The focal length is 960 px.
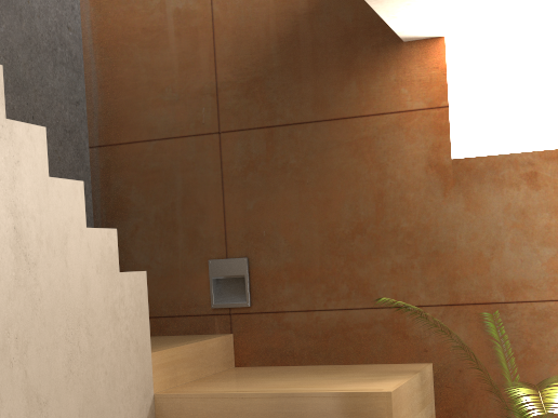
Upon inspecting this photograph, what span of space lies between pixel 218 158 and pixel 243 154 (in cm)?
14

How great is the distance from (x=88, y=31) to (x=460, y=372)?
275 cm

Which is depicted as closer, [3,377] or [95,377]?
[3,377]

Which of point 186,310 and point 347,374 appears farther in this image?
point 186,310

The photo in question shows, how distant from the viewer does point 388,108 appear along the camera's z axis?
16.0 ft

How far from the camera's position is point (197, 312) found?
5154 mm

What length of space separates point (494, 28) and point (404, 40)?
0.43 metres

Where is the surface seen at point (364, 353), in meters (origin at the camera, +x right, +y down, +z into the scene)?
(0.44, 0.74, 4.86)

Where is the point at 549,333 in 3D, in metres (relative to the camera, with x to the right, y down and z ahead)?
(1.29, 0.59, 4.59)

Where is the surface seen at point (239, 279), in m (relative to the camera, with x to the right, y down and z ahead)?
(-0.21, 0.38, 5.15)

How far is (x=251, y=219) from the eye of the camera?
5076 mm

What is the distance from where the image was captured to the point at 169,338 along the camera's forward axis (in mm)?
4991

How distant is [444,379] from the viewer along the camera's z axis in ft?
15.5

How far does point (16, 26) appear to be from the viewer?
4806mm

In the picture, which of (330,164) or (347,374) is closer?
(347,374)

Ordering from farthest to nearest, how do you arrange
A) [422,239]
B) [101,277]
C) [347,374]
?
1. [422,239]
2. [347,374]
3. [101,277]

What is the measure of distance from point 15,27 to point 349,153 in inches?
70.3

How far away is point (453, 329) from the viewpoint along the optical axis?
15.5 ft

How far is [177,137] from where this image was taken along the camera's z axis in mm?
5227

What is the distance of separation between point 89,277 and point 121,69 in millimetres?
1966

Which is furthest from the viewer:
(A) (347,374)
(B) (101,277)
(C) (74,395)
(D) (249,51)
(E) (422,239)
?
(D) (249,51)

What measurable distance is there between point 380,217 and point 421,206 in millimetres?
212

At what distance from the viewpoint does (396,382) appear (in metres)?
4.06
